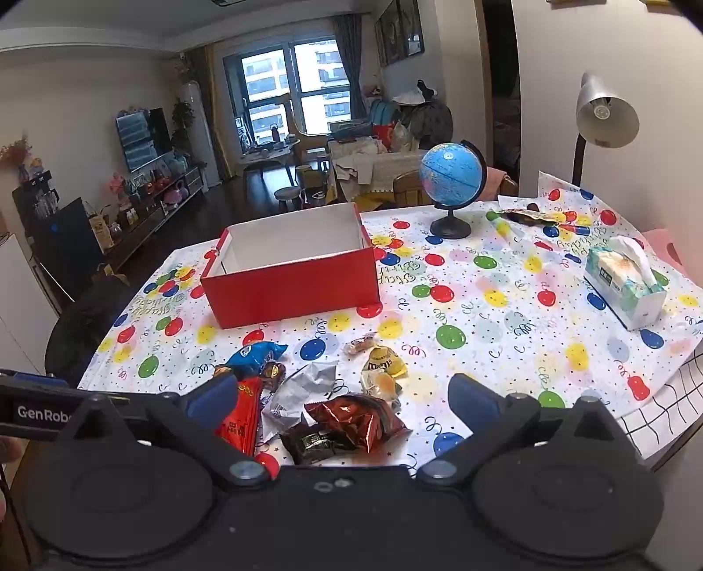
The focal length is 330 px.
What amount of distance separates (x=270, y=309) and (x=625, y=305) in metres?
0.614

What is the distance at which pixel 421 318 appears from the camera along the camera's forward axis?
51.4 cm

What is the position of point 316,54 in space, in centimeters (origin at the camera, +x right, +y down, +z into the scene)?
(-44.9, -379.7, 402.5)

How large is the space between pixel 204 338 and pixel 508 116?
5.298 metres

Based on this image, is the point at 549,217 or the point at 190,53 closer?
the point at 549,217

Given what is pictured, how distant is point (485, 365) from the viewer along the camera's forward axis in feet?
1.368

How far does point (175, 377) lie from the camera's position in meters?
0.478

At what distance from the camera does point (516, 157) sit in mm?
3023

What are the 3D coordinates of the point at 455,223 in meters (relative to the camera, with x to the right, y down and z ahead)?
(0.265, -0.183, 0.744)

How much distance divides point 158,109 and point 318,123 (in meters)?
2.514

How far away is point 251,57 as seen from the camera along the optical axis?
3.982m

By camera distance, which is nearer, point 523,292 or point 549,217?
point 523,292

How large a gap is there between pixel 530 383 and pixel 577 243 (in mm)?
447

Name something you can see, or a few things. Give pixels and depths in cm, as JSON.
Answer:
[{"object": "brown foil packet", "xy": [356, 424], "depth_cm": 31.7}]

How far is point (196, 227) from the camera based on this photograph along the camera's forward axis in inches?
128.57

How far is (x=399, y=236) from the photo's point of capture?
0.750 meters

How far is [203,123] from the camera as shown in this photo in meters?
4.104

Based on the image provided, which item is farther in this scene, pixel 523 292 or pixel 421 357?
pixel 523 292
